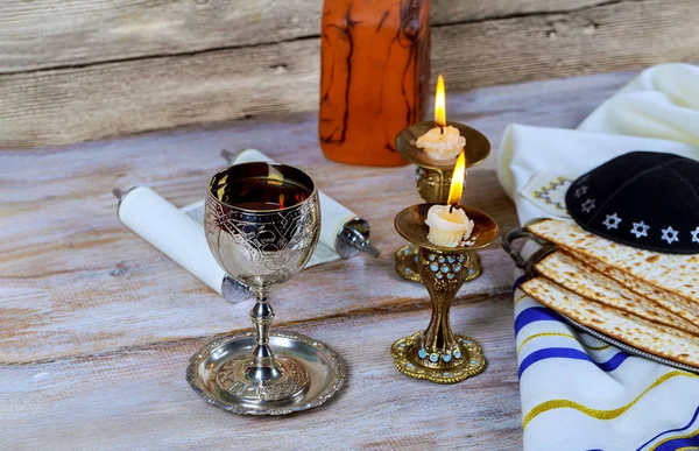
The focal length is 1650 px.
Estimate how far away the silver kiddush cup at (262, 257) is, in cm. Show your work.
Edge pixels: (233, 164), (271, 416)
Physical size ≈ 17.1 cm
Size in pixels = √((271 - 233)² + (416 - 164)²) = 255 px
Depth = focal length · physical size / size in pixels = 1650 · 17.1 / 255 = 110.6 cm
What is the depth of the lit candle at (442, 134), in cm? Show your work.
Edge pixels: (442, 75), (417, 148)
Physical size ≈ 5.6 cm
Size in pixels = √((442 - 417)² + (148 - 75)²) = 77 px
Depth = focal length · physical size / size in pixels = 1650 · 5.6 / 77 = 120.0 cm
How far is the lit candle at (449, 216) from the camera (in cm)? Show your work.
Edge pixels: (457, 158), (467, 239)
Physical size ≈ 5.4 cm
Size in pixels = √((467 - 457)² + (239 - 158)²) = 82 px
Depth = focal length · physical size / size in pixels = 1650 · 5.4 / 82 = 108.7 cm
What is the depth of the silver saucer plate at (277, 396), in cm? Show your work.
Edge pixels: (186, 378), (345, 368)
Physical size ≈ 11.1 cm
Size in pixels = √((345 - 186)² + (378 - 368)²) = 159 px
Depth = focal length · physical size / size in pixels = 1650 · 11.1 / 159 = 115.2 cm
